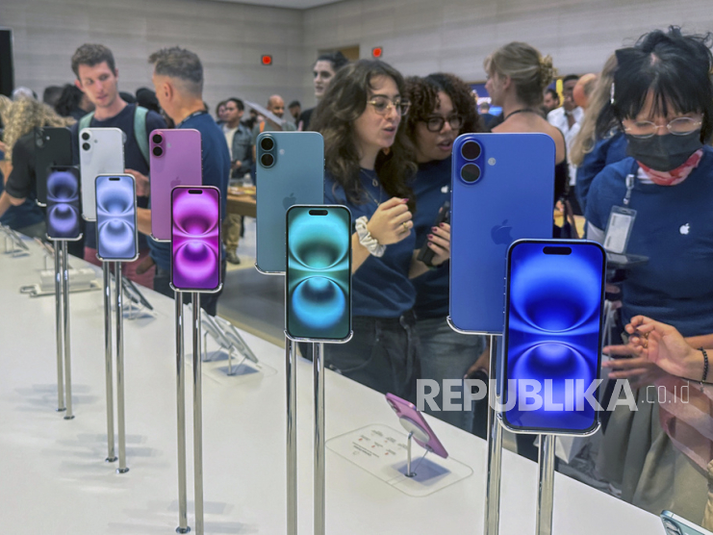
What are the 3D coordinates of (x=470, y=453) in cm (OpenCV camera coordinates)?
(19, 31, 111)

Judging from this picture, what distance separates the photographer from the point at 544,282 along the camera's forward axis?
553 mm

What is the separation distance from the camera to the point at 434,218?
185 centimetres

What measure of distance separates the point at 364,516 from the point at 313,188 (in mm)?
459

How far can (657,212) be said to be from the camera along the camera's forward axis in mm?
1364

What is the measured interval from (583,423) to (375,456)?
0.58 metres

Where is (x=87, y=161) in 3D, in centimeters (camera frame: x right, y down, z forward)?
(-56, -22, 143)

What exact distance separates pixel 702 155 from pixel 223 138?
1.74m

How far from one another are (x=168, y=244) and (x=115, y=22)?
285 inches

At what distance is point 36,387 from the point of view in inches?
58.1

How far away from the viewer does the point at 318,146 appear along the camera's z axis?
0.86 m

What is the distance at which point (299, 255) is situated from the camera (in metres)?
0.71

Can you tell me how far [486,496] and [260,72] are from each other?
10.1 meters

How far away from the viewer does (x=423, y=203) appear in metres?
1.86

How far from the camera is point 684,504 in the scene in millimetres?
1292

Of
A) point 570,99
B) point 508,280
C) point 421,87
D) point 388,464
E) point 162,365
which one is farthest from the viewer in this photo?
point 570,99

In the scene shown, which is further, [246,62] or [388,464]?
[246,62]

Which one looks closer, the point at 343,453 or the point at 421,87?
the point at 343,453

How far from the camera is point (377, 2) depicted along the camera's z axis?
8.87 m

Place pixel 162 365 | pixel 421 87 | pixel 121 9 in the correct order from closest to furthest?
pixel 162 365
pixel 421 87
pixel 121 9

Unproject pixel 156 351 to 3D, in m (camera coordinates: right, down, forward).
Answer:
(-0.49, 0.21, 1.66)

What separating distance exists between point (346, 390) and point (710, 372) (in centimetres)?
69

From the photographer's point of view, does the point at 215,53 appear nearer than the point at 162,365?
No
